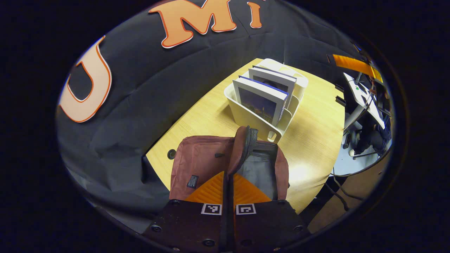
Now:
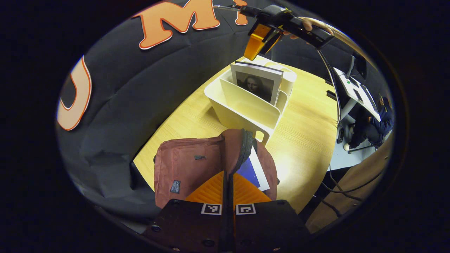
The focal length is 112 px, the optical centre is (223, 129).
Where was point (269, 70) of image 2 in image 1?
[284, 76]
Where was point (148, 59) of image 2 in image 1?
[169, 58]
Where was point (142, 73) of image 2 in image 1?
[163, 71]
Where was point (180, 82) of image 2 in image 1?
[198, 81]
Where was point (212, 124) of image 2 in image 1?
[227, 123]
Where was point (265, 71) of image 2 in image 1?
[281, 77]
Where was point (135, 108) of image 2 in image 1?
[154, 104]
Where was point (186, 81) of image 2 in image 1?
[203, 81]
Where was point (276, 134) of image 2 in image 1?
[287, 135]
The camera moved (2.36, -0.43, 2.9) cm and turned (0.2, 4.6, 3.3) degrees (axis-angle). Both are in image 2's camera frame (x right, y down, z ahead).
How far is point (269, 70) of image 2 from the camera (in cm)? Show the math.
In image 1: (284, 76)
Lens distortion: too large to triangulate
Depth by eye: about 24.9 cm
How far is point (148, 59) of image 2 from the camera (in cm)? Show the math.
In image 1: (169, 58)
Lens distortion: too large to triangulate
Depth by eye: about 24.0 cm
